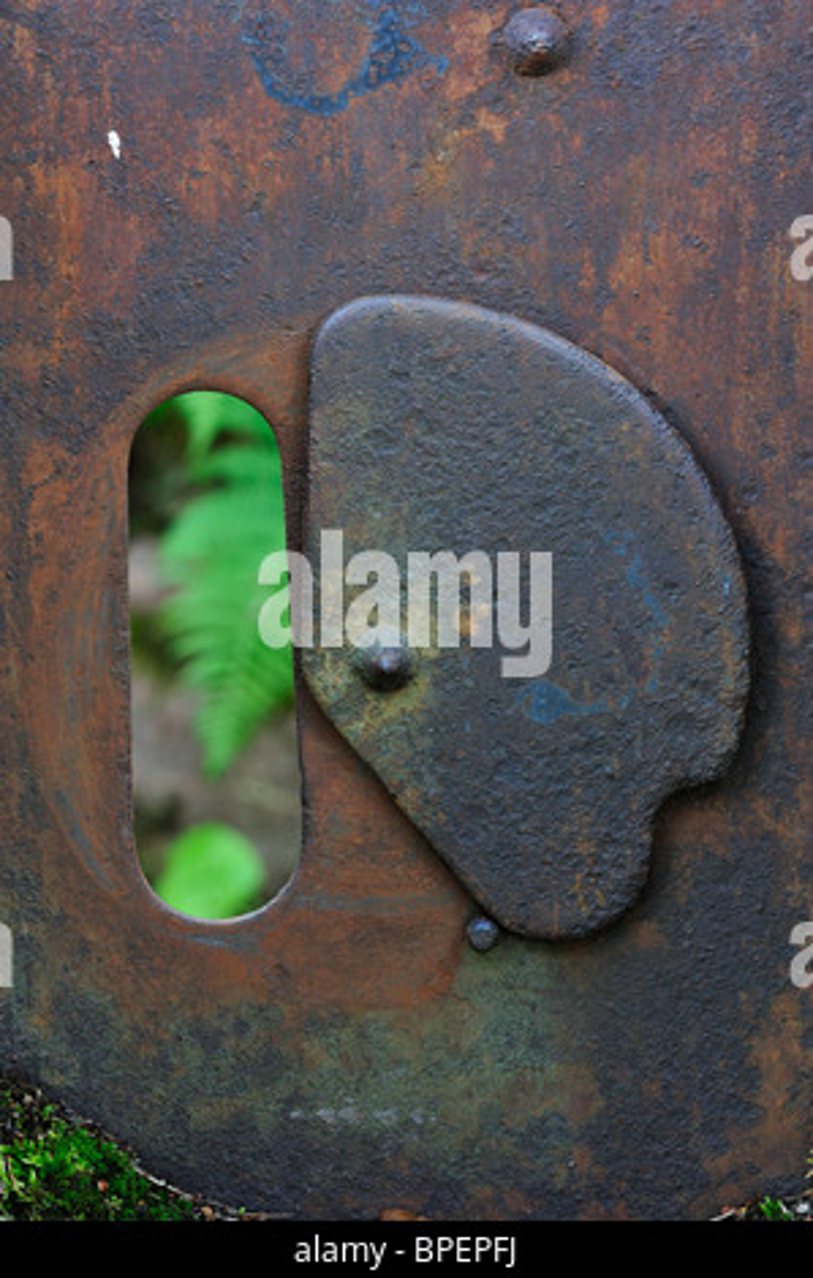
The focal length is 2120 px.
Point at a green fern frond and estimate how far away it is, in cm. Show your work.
Position in the image: (227, 585)
Edge pixels: (224, 770), (227, 398)
Size in pixels = sqrt((227 - 224)^2 + (770 - 398)^2) = 372 px
Real size ≈ 20.8 cm
Depth = focal length * real size / size in pixels = 2120 * 20.8 / 372 = 118.5 cm
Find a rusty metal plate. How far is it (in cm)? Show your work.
Position in the image: (615, 602)
Edge pixels: (441, 303), (615, 917)
Size in pixels = sqrt((615 - 441)^2 + (917 - 303)^2) = 638 px
Real size ≈ 21.2 cm
Depth = focal length * real size / size in pixels = 2120 * 21.2 / 638 = 70.4 cm
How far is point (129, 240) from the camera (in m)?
0.713
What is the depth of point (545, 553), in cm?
70.3
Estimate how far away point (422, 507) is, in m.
0.705
